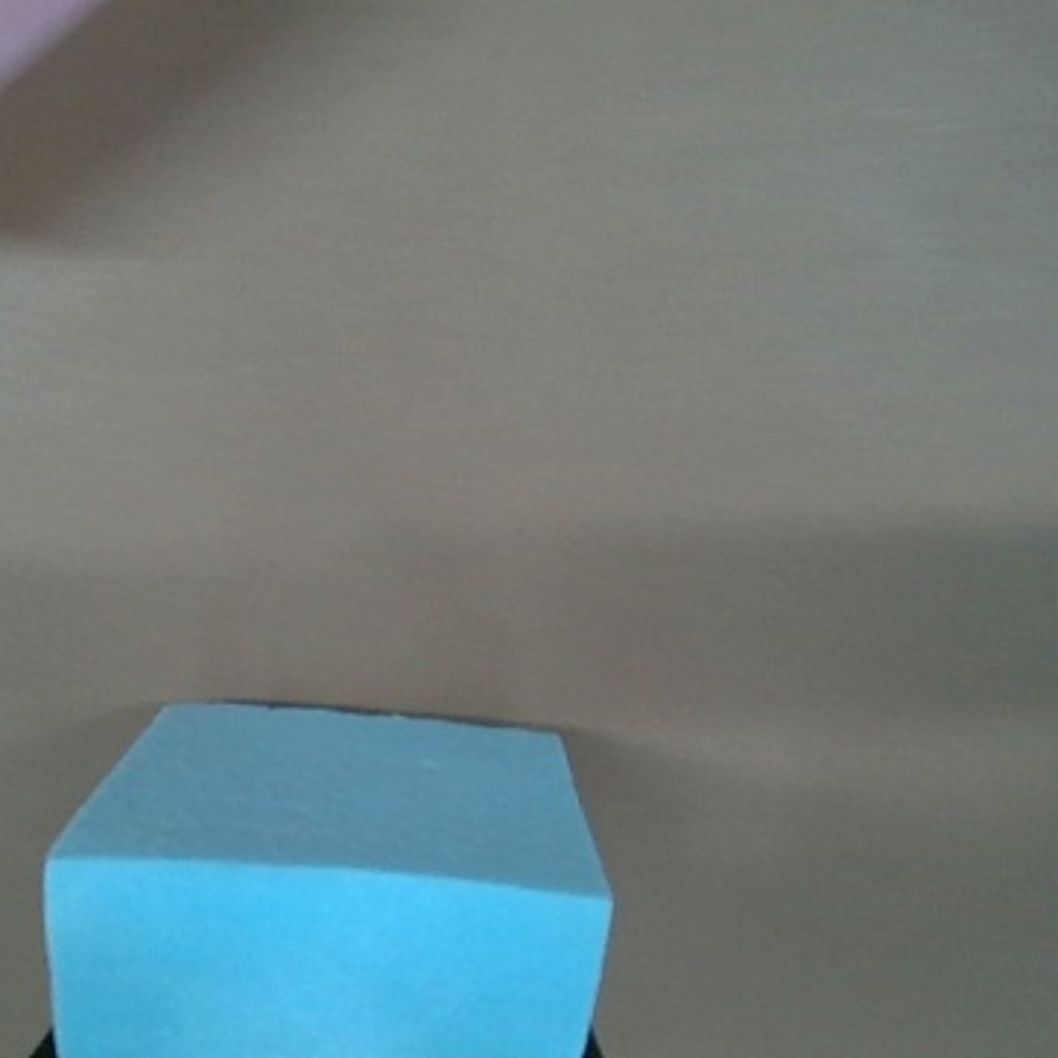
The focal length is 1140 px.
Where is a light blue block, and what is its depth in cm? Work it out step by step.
Pixel: (328, 922)
Endpoints: (56, 1014), (591, 1014)
Size in pixels = 591 - 56 = 535 px
Actual size ≈ 5.8 cm
Depth = focal length * actual size / size in pixels = 1140 * 5.8 / 535 = 12.4 cm
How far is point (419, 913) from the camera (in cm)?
11.9
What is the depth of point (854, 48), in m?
0.159
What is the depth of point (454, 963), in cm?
12.0
